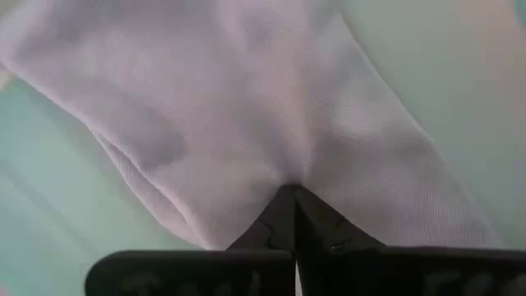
Please give the horizontal and the vertical move that line up the jaws with the soft pale cloth near [233, 99]. Answer in a sentence.
In the plane at right angles to the fingers, the tool must move to align with the soft pale cloth near [233, 99] by 0.02 m to the left and 0.04 m up.

